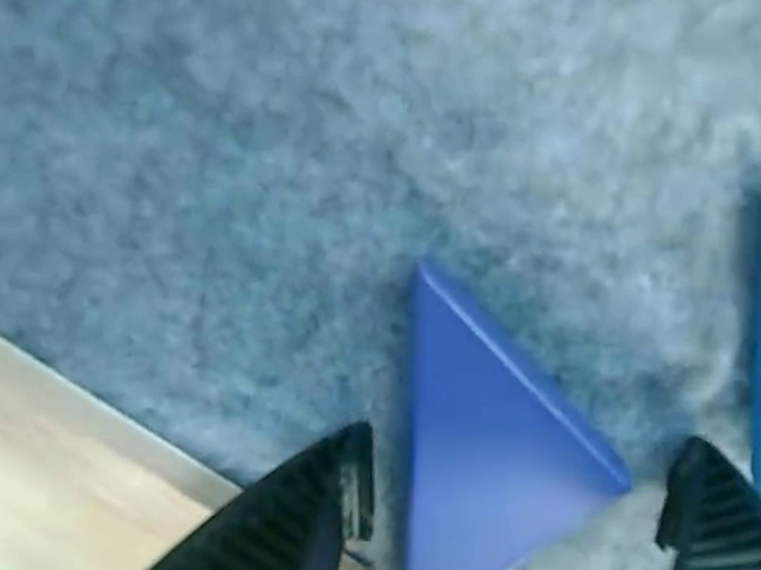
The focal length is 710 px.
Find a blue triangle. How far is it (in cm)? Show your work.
Pixel: (512, 467)
Opposite edges: (412, 447), (613, 452)
Size in the image = √((613 − 412)² + (452 − 447)²) = 201 px
Actual size ≈ 3.1 cm
Depth = focal length × actual size ÷ size in the image = 710 × 3.1 ÷ 201 = 11.0 cm
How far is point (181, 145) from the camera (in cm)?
10.3
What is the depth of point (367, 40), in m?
0.097
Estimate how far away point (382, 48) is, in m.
0.097
